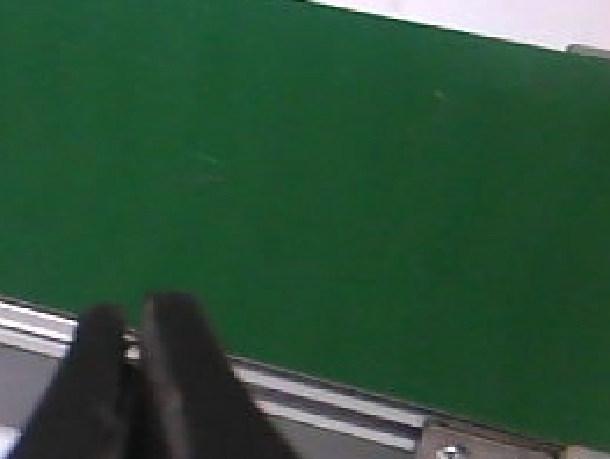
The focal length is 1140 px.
### Estimate the distance between the camera and the spot at (404,290). (Unit: meters)
around 0.330 meters

### Work out how far the spot at (423,35) is from the spot at (149,439). (Unit: meters)
around 0.320 meters

### Let me check the distance from the spot at (404,290) to the spot at (17,351). (Unit: meters)
around 0.110 meters

### How do the spot at (270,251) and the spot at (423,35) compare, which is closer to the camera?
the spot at (270,251)

### Please report the distance between the lens and the spot at (458,26). (Unit: meters)
around 0.509 meters

### How far is the spot at (17,351) from where the picture was taken, in meters?
around 0.322 meters

### Compute the depth of the spot at (149,439) in camera coordinates. (Unit: meters)
around 0.089 meters

